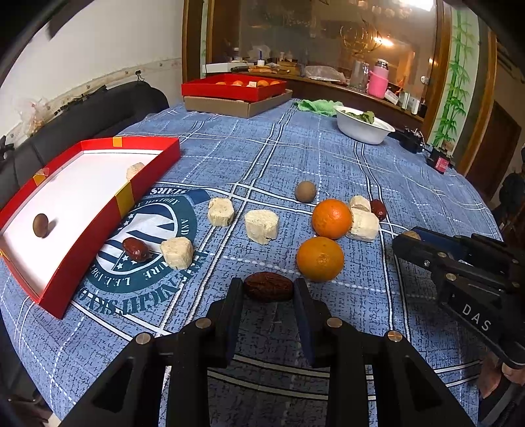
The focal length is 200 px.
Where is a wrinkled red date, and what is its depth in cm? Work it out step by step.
Position in the image: (268, 290)
Endpoints: (267, 271), (270, 302)
Size in the image = √((270 - 267)² + (302 - 271)²) = 31 px
True size ≈ 1.8 cm
Depth = focal length × true size / size in the image = 200 × 1.8 / 31 = 11.6 cm
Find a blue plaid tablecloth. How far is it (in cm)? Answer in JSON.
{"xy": [327, 164], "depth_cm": 26.4}
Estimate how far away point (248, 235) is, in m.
0.164
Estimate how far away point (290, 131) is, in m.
0.345
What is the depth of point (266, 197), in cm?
20.3
